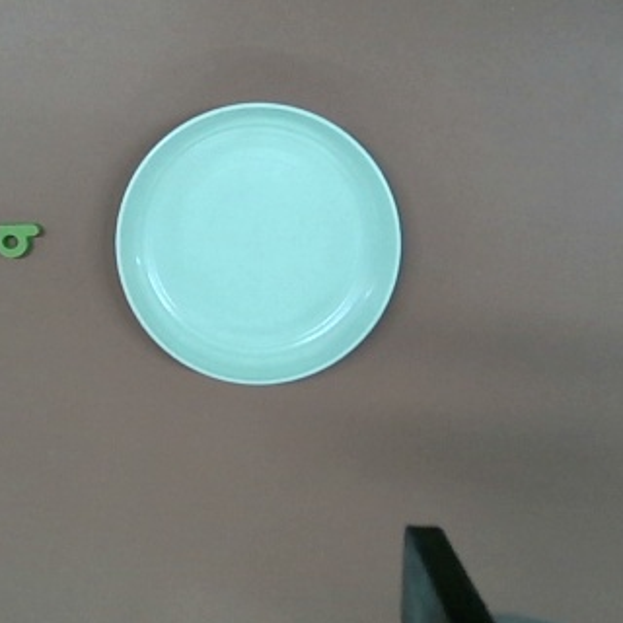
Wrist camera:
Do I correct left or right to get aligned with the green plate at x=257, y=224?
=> right
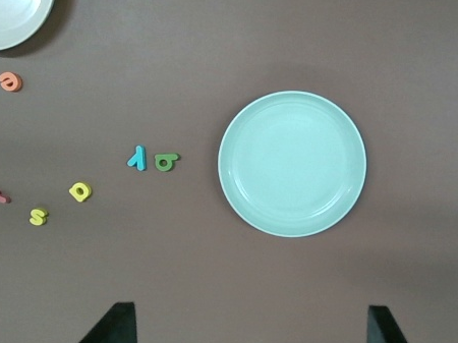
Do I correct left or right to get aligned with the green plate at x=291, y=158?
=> right
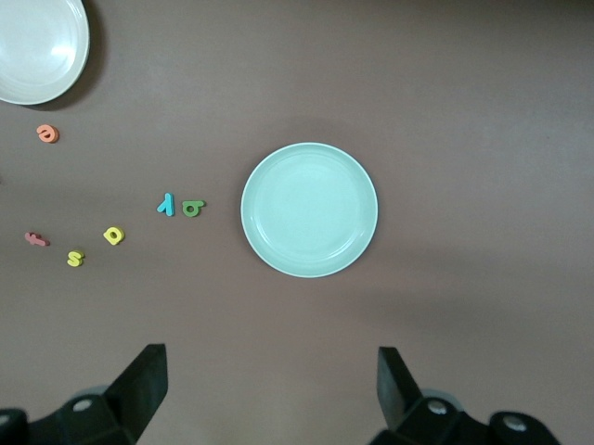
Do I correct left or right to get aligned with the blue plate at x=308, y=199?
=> right
